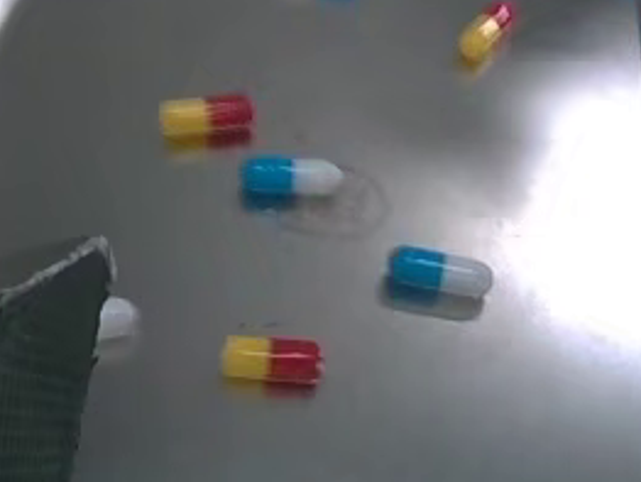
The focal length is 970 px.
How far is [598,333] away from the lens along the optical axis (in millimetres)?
185

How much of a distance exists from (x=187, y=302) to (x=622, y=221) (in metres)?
0.093

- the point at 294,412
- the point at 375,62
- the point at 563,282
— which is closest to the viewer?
the point at 294,412

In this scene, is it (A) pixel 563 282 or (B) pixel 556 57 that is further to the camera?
(B) pixel 556 57

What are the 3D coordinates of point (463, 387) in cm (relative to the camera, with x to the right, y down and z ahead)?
(2.6, 2.7, 17.6)

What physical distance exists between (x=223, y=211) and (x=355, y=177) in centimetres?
2.9

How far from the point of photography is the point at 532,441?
6.70 inches

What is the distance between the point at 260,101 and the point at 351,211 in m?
0.037

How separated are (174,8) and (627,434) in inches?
5.61

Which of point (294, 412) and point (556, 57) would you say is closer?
point (294, 412)

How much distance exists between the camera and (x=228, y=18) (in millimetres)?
234

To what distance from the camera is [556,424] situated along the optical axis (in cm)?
17.2

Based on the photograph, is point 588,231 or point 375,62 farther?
point 375,62

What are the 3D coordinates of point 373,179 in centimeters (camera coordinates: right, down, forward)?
(1.2, -1.3, 20.5)

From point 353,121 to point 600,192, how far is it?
0.057m

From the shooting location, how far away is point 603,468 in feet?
0.550

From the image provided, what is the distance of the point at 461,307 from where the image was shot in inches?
7.37

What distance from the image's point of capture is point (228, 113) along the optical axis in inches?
8.20

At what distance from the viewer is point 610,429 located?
0.566 ft

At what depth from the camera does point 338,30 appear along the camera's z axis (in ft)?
0.770

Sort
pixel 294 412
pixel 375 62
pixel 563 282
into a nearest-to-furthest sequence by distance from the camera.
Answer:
pixel 294 412
pixel 563 282
pixel 375 62

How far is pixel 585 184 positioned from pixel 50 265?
148mm

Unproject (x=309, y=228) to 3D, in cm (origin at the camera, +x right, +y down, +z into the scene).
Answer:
(-0.2, -0.2, 19.6)
